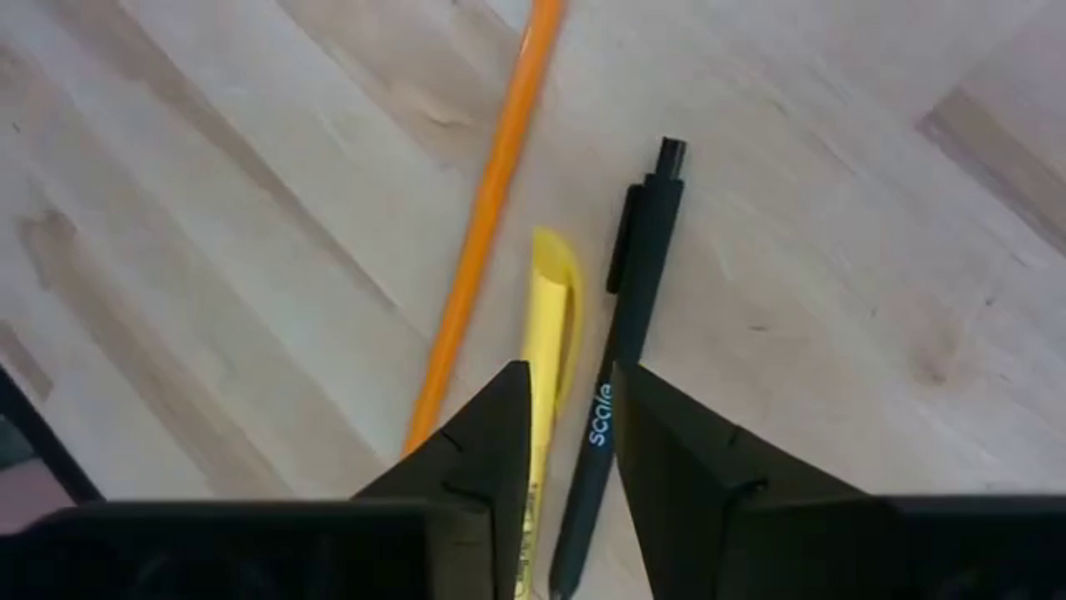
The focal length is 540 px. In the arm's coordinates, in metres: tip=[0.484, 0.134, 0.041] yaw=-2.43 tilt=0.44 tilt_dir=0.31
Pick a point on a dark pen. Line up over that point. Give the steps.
Dark pen: pixel (653, 199)
Going straight down, the gripper lands at: (628, 341)
Gap right in the image ≈ 0.005 m
Gap up in the image ≈ 0.038 m
Image right, in the arm's axes = (cos(yaw), sin(yaw)) = (cos(-2.43), sin(-2.43)) = (-0.757, -0.653)
Image up, in the arm's axes = (-sin(yaw), cos(yaw)) = (0.653, -0.757)
Move = gap right × image right + gap up × image up = 0.005 × (-0.757, -0.653) + 0.038 × (0.653, -0.757) = (0.021, -0.032) m
Target = tip + move = (0.484, 0.134) + (0.021, -0.032) = (0.505, 0.102) m
Distance to move = √(0.021² + (-0.032)²) = 0.038 m
Lined up before the move (within 0.02 m)? 0.038 ≥ 0.02, so no
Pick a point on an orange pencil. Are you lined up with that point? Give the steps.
Orange pencil: pixel (445, 344)
Going straight down, the gripper lands at: (628, 341)
Gap right in the image ≈ -0.056 m
Gap up in the image ≈ -0.006 m
Image right, in the arm's axes = (cos(yaw), sin(yaw)) = (cos(-2.43), sin(-2.43)) = (-0.757, -0.653)
Image up, in the arm's axes = (-sin(yaw), cos(yaw)) = (0.653, -0.757)
Move = gap right × image right + gap up × image up = -0.056 × (-0.757, -0.653) + (-0.006) × (0.653, -0.757) = (0.038, 0.041) m
Target = tip + move = (0.484, 0.134) + (0.038, 0.041) = (0.522, 0.175) m
Distance to move = √(0.038² + 0.041²) = 0.056 m
Lined up (within 0.02 m)? 0.056 ≥ 0.02, so no
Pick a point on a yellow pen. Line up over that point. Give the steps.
Yellow pen: pixel (553, 310)
Going straight down, the gripper lands at: (628, 341)
Gap right in the image ≈ -0.020 m
Gap up in the image ≈ 0.008 m
Image right, in the arm's axes = (cos(yaw), sin(yaw)) = (cos(-2.43), sin(-2.43)) = (-0.757, -0.653)
Image up, in the arm's axes = (-sin(yaw), cos(yaw)) = (0.653, -0.757)
Move = gap right × image right + gap up × image up = -0.020 × (-0.757, -0.653) + 0.008 × (0.653, -0.757) = (0.020, 0.007) m
Target = tip + move = (0.484, 0.134) + (0.020, 0.007) = (0.504, 0.141) m
Distance to move = √(0.020² + 0.007²) = 0.021 m
Lined up before the move (within 0.02 m)? 0.021 ≥ 0.02, so no
